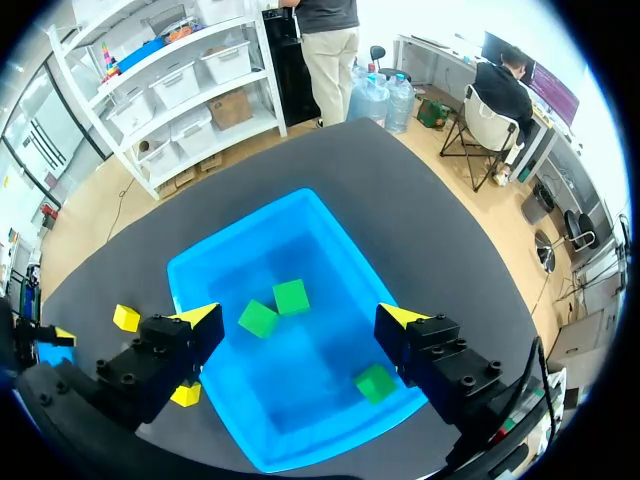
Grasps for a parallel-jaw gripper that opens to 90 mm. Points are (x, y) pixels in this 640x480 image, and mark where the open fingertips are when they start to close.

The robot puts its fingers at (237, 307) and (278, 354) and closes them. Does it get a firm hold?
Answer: Yes

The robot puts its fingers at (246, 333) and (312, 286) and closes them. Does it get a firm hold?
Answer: Yes

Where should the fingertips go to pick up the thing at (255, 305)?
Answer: [[266, 291], [291, 329]]

